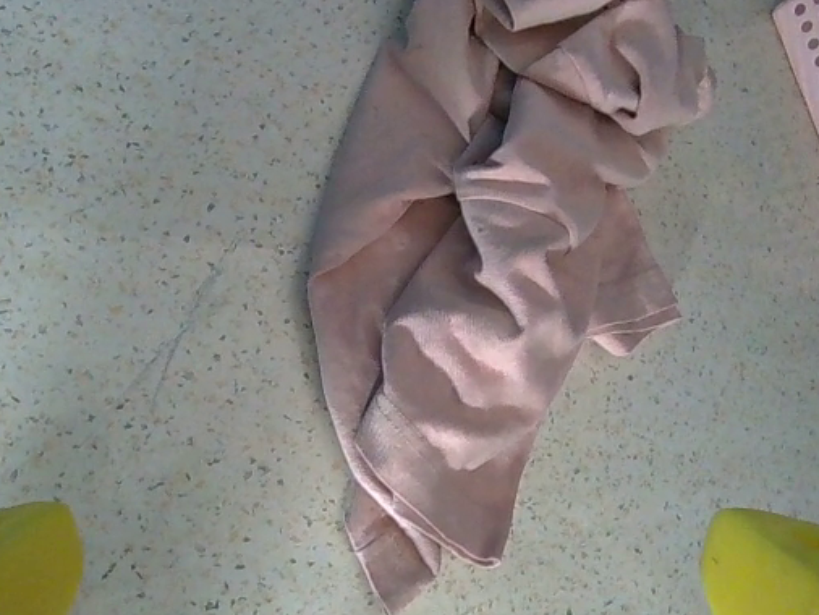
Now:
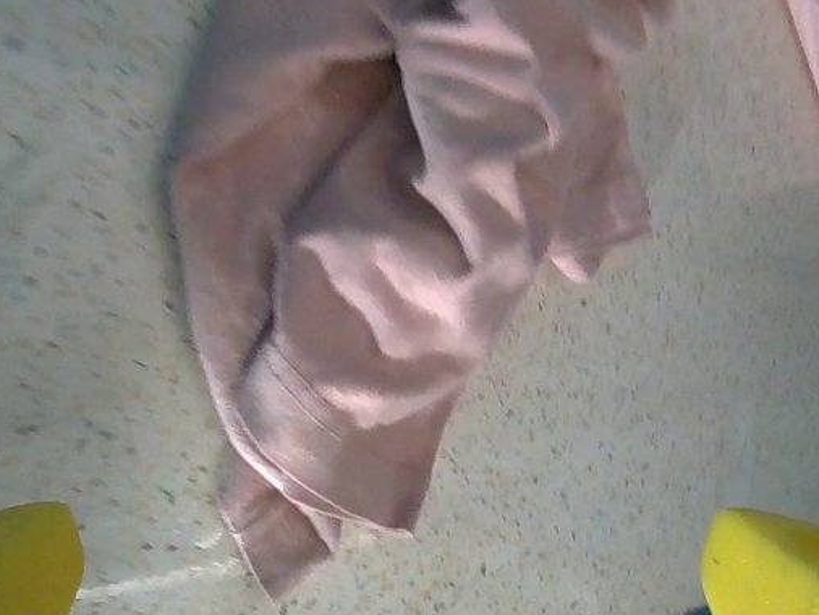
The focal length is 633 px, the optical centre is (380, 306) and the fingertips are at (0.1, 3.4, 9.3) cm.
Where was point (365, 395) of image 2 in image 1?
[453, 433]
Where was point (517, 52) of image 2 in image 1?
[538, 181]
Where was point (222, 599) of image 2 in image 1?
[349, 612]
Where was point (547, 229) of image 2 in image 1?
[584, 310]
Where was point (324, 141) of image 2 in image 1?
[410, 255]
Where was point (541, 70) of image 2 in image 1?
[559, 192]
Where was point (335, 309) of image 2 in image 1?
[425, 369]
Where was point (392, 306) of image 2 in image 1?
[467, 365]
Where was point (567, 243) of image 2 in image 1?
[604, 324]
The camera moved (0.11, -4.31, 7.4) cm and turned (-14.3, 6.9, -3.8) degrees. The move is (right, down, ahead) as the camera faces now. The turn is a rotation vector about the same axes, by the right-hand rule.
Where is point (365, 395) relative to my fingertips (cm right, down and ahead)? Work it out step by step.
Match in image 1: (453, 433)
Lens distortion: small
Corrected for the turn = (453, 433) rotated by (14.3, -6.9, 3.8) degrees = (372, 275)
Disparity in y = 275 - 395 = -120 px
Pixels from centre = 275 - 306 = -31 px
Depth = (focal length × move down - pixels from centre × move ahead) / disparity = (633 × (-4.31) - (-31) × 7.4) / (-120) = (-2728.23 - (-229.4)) / (-120) = -2498.83 / (-120) = 20.8 cm
Right of the camera = (x - centre x) × depth / focal length = (365 - 380) × 20.8 / 633 = -0.5 cm
Down from the camera = (y - centre y) × depth / focal length = (395 - 306) × 20.8 / 633 = 2.9 cm
Offset = (right, down, depth) - fingertips = (-0.5, 2.9, 20.8) - (0.1, 3.4, 9.3) = (-0.6, -0.5, 11.5) cm
If I closed now, would that point be between the fingertips? no
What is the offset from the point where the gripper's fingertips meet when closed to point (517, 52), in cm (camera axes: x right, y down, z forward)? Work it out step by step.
Match in image 1: (538, 181)
Lens distortion: small
Corrected for the turn = (538, 181) rotated by (14.3, -6.9, 3.8) degrees = (482, 19)
Disparity in x = 482 - 517 = -35 px
Pixels from centre = 482 - 380 = 102 px
Depth = (focal length × move right - pixels from centre × move ahead) / disparity = (633 × 0.11 - 102 × 7.4) / (-35) = (69.63 - 754.8) / (-35) = -685.17 / (-35) = 19.6 cm
Right of the camera = (x - centre x) × depth / focal length = (517 - 380) × 19.6 / 633 = 4.2 cm
Down from the camera = (y - centre y) × depth / focal length = (52 - 306) × 19.6 / 633 = -7.9 cm
Offset = (right, down, depth) - fingertips = (4.2, -7.9, 19.6) - (0.1, 3.4, 9.3) = (4.1, -11.3, 10.3) cm
If I closed now, would that point be between the fingertips? no
